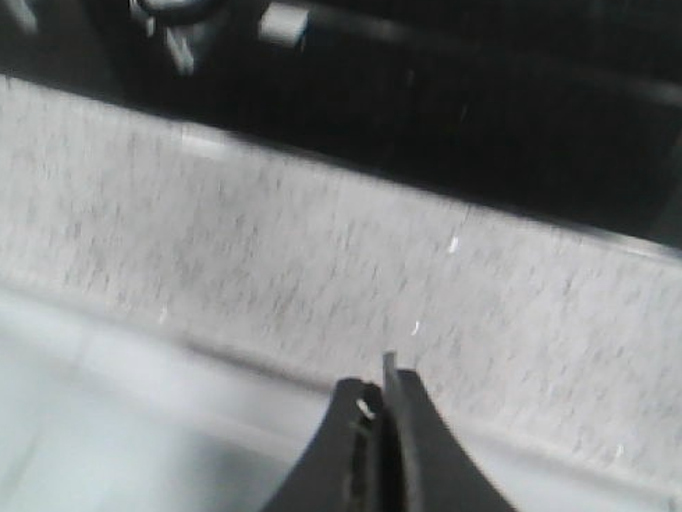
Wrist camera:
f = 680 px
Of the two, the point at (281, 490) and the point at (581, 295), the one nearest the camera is the point at (281, 490).
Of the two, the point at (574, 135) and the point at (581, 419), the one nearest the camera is the point at (581, 419).
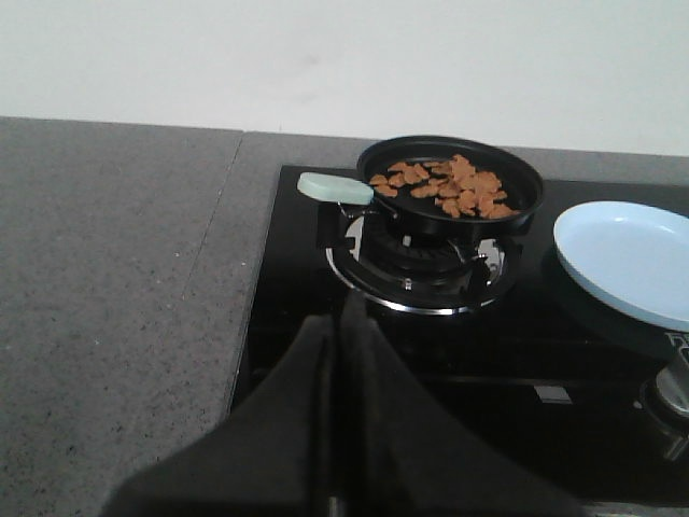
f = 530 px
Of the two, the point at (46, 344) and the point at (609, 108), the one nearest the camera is the point at (46, 344).
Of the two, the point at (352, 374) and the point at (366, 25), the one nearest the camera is the point at (352, 374).
